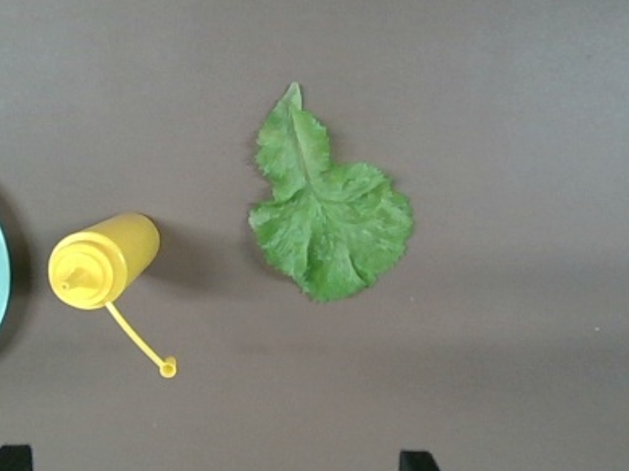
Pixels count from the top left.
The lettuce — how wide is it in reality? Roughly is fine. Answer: about 100 millimetres
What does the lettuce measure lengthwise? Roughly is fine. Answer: about 144 millimetres
